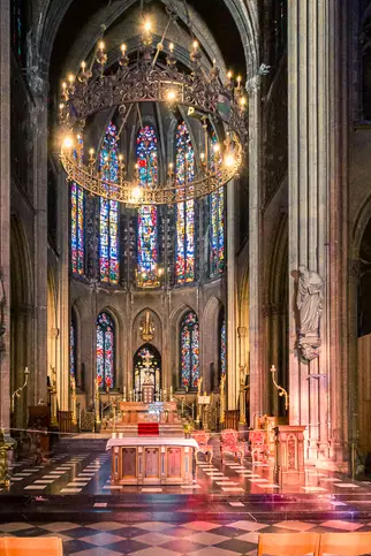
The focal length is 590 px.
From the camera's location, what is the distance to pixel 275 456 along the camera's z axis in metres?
11.6

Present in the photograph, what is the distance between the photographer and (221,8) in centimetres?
2832

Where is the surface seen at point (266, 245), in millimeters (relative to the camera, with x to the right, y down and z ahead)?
(2990, -1159, 22514)

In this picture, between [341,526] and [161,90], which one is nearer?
[341,526]

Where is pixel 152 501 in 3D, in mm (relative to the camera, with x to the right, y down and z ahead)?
(-539, 3708, 9553)

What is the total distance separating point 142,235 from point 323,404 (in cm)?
2436

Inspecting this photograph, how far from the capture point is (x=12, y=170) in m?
18.9

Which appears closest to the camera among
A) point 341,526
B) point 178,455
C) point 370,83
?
point 341,526

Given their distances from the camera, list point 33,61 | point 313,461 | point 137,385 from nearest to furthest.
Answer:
point 313,461, point 33,61, point 137,385

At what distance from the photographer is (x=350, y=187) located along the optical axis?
52.8 feet

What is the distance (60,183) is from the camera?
93.7 ft

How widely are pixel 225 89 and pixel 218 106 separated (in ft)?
2.75

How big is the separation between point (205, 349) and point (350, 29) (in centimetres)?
2143

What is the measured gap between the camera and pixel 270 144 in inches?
891

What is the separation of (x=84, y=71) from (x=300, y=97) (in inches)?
247

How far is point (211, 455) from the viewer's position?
51.6 feet

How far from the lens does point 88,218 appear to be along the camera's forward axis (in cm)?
3476

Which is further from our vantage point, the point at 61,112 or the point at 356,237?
the point at 356,237

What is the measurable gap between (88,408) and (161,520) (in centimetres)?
2511

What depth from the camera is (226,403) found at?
29151 millimetres

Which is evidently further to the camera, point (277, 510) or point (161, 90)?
point (161, 90)

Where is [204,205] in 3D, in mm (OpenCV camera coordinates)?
(1072, -4169, 35362)

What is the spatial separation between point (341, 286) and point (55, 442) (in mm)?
11344
